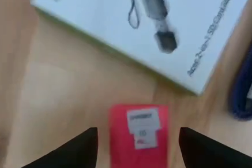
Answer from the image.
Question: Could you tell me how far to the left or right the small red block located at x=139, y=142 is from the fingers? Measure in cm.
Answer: left 0.2

